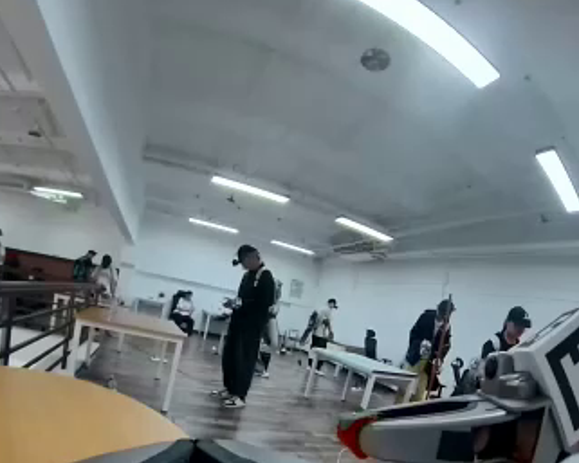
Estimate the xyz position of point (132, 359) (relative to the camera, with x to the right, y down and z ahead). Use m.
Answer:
(-2.102, 1.725, 3.017)

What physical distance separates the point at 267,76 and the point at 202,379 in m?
3.776

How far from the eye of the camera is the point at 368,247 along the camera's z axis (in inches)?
247.59

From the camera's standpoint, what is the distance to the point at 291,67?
115.58 inches

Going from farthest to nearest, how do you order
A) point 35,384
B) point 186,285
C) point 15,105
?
point 186,285 > point 15,105 > point 35,384

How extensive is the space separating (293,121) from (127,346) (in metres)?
4.169

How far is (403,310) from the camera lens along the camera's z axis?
574.6 centimetres

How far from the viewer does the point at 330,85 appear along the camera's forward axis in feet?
10.286

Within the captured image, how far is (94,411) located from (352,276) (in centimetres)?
647.2

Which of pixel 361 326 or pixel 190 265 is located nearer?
pixel 190 265

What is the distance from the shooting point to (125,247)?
477.1 cm

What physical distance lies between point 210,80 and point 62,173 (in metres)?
4.016

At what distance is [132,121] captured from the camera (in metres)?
2.841

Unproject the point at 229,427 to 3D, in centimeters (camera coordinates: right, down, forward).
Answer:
(-42.8, 173.0, 198.0)

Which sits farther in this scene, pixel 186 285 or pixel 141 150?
pixel 186 285

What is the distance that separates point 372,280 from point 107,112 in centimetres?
603.4

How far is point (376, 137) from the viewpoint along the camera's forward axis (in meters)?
3.851

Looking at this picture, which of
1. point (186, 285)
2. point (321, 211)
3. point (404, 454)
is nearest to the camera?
point (404, 454)

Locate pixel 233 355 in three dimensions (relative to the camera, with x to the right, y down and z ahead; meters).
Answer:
(-0.545, 1.316, 2.671)

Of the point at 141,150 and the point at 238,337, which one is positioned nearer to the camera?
the point at 238,337

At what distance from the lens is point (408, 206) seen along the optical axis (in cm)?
536.3

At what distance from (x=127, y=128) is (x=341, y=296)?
17.773 feet

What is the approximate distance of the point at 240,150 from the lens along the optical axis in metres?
4.402
